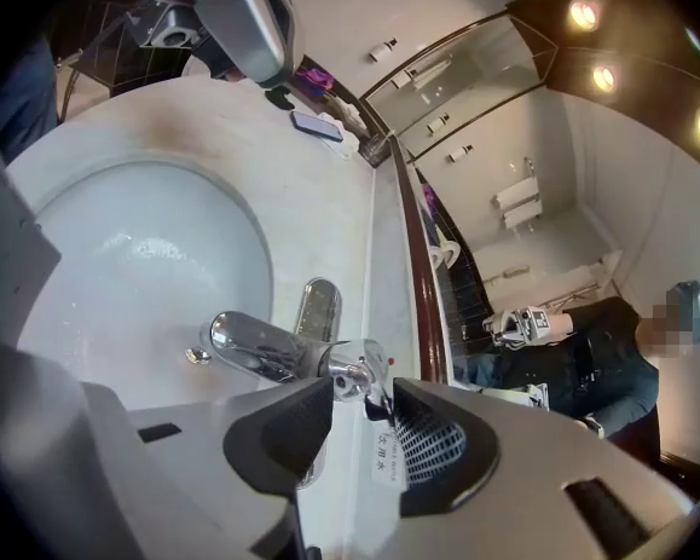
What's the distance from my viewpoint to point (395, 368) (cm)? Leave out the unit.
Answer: 22.0
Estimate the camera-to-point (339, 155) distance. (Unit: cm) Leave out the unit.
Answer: 50.6
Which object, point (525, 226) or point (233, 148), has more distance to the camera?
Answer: point (525, 226)
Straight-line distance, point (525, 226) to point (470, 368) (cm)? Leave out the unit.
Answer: 139.6
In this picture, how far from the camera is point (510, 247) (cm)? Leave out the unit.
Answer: 127.9
